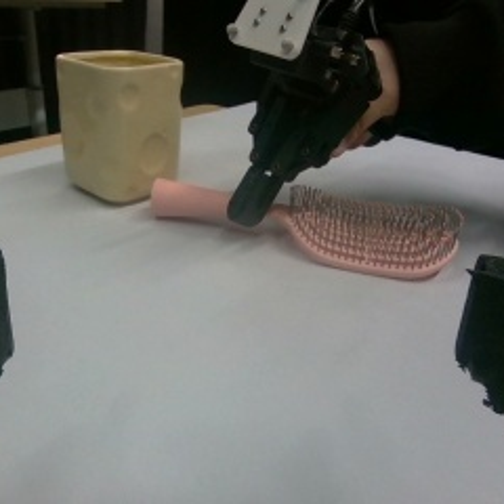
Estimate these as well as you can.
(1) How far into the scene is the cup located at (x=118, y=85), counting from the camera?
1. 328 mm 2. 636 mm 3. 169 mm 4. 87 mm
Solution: 1
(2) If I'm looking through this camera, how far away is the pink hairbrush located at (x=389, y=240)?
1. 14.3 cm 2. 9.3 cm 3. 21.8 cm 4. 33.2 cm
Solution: 4
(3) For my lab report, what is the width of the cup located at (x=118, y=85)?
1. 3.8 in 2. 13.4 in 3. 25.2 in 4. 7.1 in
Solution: 1
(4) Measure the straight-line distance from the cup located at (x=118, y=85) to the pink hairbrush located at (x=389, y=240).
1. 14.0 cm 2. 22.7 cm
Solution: 2
